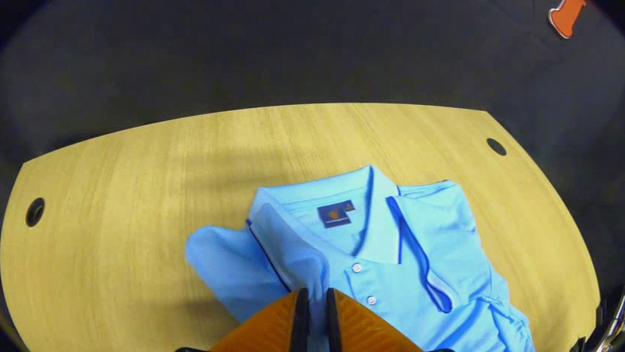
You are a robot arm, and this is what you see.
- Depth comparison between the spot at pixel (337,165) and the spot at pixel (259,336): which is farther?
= spot at pixel (337,165)
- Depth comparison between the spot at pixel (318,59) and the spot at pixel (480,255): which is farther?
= spot at pixel (318,59)
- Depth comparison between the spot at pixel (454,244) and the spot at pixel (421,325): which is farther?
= spot at pixel (454,244)
